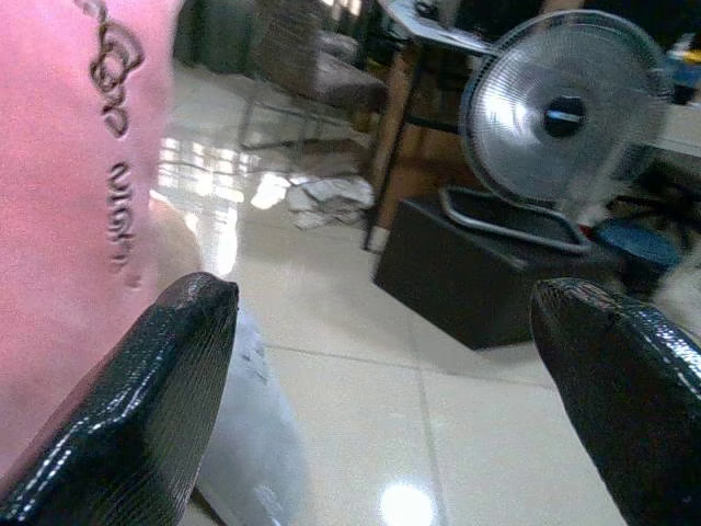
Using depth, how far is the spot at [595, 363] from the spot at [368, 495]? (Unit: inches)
33.9 in
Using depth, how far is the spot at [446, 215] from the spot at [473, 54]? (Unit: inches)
16.0 in
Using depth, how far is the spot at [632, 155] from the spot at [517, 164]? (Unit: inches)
9.5 in
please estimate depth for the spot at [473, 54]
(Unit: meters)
1.102 m
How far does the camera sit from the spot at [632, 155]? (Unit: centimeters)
98.5 cm
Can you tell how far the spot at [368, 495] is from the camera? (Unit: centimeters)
82.8 cm
